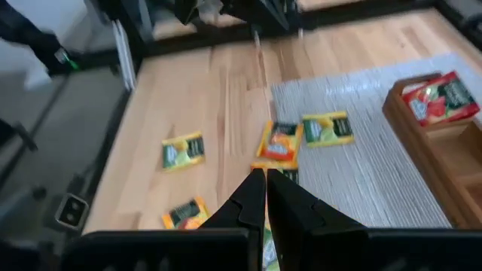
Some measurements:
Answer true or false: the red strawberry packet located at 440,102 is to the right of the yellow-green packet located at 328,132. true
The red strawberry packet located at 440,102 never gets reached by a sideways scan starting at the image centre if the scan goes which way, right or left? left
